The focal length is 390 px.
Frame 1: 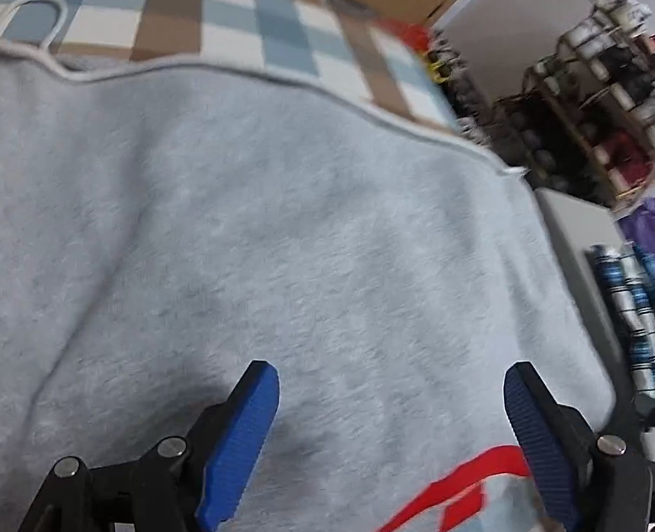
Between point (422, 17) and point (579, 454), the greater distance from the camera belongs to point (422, 17).
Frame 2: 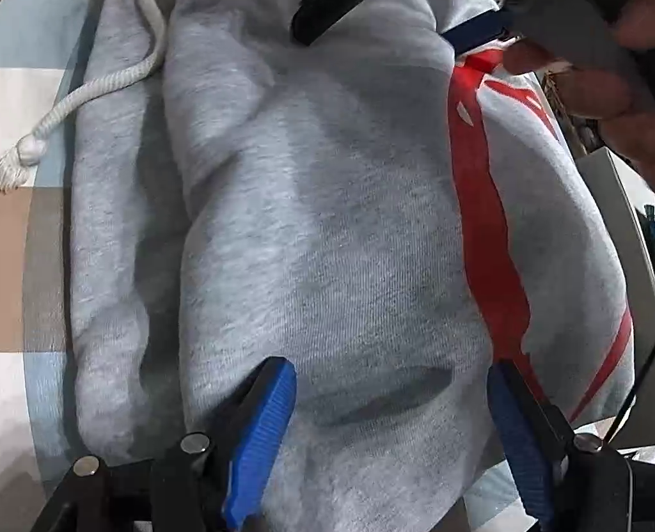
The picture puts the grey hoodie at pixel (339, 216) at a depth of 13 centimetres.
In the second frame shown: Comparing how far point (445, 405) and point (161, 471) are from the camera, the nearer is point (161, 471).
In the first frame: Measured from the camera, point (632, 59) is 81 centimetres away.
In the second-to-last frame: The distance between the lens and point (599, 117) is 98 centimetres.
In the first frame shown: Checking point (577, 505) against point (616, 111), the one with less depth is point (577, 505).
